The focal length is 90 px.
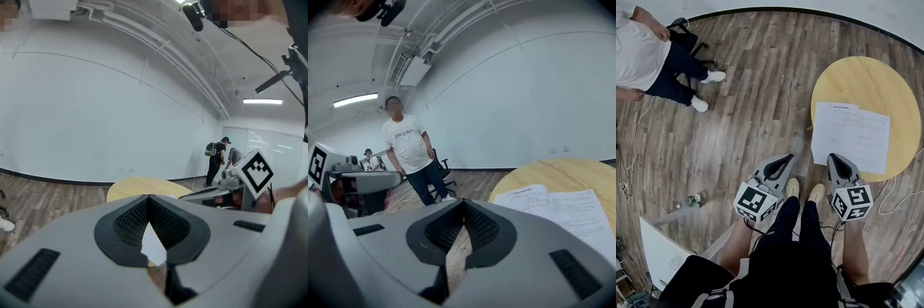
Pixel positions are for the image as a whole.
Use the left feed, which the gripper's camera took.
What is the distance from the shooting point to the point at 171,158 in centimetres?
246.1

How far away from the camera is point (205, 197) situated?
16.0 centimetres

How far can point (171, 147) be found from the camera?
2375mm

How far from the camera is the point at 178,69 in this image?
1591 millimetres

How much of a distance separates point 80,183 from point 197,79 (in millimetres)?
3283

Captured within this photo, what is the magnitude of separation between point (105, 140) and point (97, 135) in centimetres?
16.4

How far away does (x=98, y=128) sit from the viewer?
4.495ft

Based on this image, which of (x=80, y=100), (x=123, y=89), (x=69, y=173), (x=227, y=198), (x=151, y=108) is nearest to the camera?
(x=227, y=198)

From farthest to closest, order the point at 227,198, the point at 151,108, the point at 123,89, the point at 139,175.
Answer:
the point at 139,175 → the point at 151,108 → the point at 123,89 → the point at 227,198

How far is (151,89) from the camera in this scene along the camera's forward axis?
5.627 feet

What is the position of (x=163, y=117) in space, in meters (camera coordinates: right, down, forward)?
(0.216, -0.814, 2.033)

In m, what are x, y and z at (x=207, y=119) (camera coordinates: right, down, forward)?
(1.950, -1.249, 3.146)

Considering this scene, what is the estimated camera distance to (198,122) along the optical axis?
2837 mm

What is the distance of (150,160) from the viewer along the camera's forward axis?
2105 millimetres

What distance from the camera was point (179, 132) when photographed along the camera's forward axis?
2424 millimetres

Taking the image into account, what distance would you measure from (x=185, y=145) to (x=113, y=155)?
2.007 m

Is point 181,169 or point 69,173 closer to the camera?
point 69,173

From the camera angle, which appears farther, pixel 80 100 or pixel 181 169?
pixel 181 169

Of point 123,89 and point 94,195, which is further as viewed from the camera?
point 123,89

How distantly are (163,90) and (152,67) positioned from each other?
571 mm

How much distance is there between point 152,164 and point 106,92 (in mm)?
1697

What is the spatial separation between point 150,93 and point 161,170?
177.5 cm

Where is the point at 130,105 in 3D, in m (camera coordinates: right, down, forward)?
(-0.416, -0.870, 1.574)
